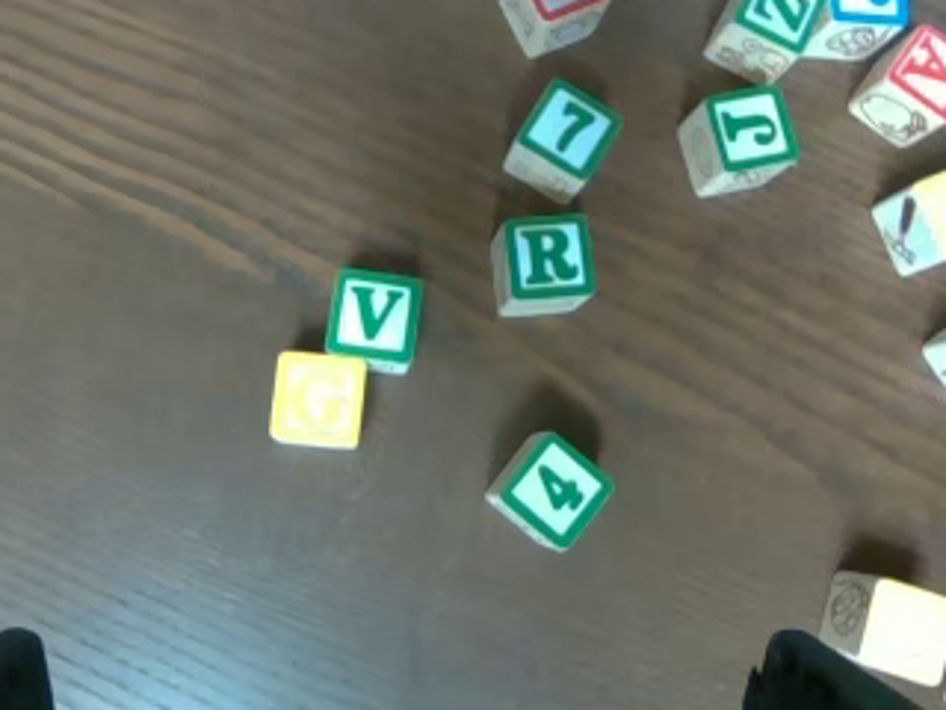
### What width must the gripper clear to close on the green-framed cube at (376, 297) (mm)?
31 mm

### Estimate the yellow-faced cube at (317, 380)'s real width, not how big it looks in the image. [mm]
Approximately 30 mm.

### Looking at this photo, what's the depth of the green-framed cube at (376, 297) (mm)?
The green-framed cube at (376, 297) sits about 334 mm away.

